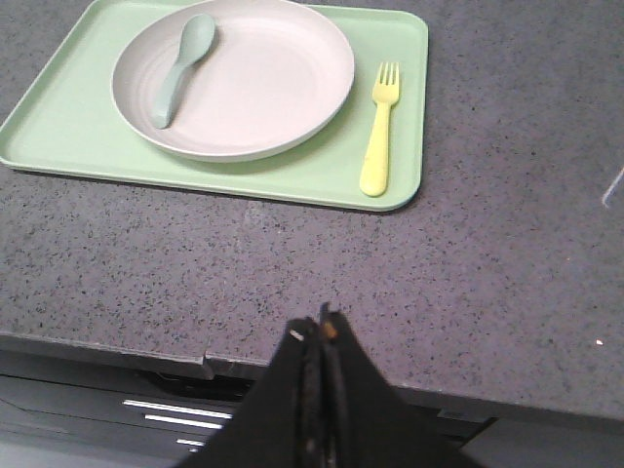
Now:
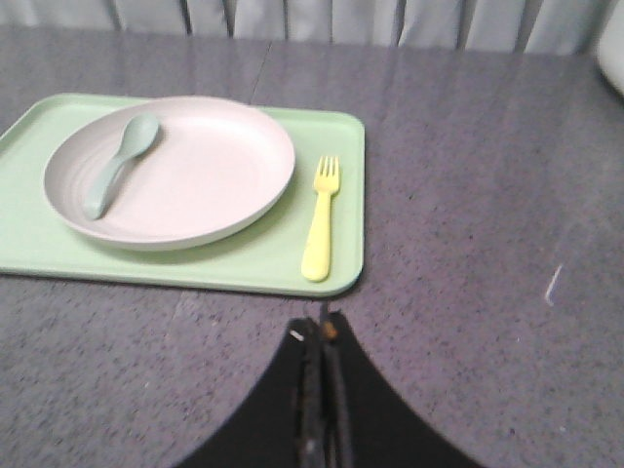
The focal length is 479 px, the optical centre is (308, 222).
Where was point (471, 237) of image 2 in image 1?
[533, 153]
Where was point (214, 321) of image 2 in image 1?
[280, 229]
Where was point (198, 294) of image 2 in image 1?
[263, 204]
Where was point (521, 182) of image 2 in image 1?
[593, 93]
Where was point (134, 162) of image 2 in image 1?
[194, 67]
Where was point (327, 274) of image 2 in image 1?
[384, 189]
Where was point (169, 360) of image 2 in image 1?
[242, 262]
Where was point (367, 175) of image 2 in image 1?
[429, 83]
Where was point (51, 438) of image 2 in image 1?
[150, 321]
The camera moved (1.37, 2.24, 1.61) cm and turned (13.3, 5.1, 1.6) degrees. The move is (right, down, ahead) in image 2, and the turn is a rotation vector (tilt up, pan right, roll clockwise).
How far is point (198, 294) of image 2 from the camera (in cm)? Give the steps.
Same point in image 1: (263, 204)
Lens distortion: small
Without the rotation = (263, 204) rotated by (-13.3, -5.1, -1.6) degrees = (219, 319)
Shift in y = 319 - 294 = 25 px
Pixels from centre = 319 - 222 = 97 px
Depth = (focal length * move down - pixels from centre * move ahead) / shift = (479 * 2.24 - 97 * 1.61) / 25 = (1072.96 - 156.17) / 25 = 916.79 / 25 = 36.7 cm
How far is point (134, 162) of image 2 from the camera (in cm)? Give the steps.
Same point in image 1: (194, 67)
Lens distortion: small
Without the rotation = (194, 67) rotated by (-13.3, -5.1, -1.6) degrees = (151, 185)
Shift in y = 185 - 162 = 23 px
Pixels from centre = 185 - 222 = -37 px
Depth = (focal length * move down - pixels from centre * move ahead) / shift = (479 * 2.24 - (-37) * 1.61) / 23 = (1072.96 - (-59.57)) / 23 = 1132.53 / 23 = 49.2 cm
